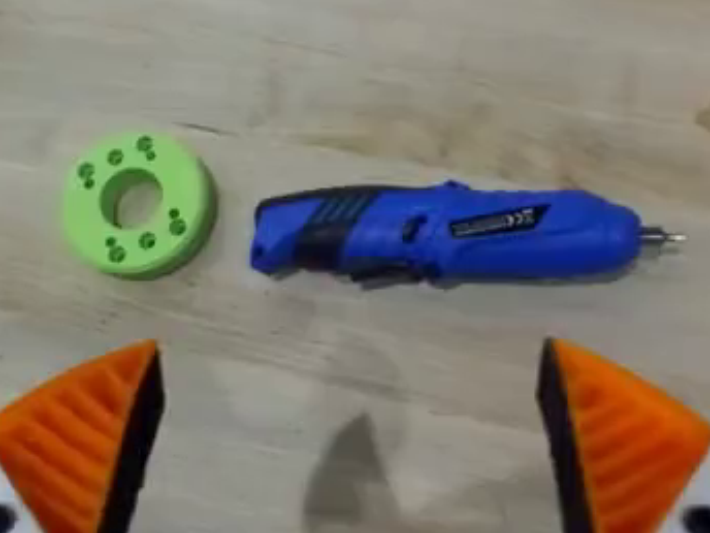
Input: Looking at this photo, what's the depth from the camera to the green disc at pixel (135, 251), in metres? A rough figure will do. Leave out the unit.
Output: 0.43
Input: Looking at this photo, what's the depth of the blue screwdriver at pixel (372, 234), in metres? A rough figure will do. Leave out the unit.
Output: 0.40
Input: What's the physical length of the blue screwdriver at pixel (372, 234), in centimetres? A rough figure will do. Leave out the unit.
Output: 22
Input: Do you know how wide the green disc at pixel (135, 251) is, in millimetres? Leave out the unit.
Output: 85
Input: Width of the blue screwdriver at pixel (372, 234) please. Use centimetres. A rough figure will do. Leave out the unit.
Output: 5
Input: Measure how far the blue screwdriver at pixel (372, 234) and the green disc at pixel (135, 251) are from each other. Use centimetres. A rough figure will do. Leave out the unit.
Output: 14
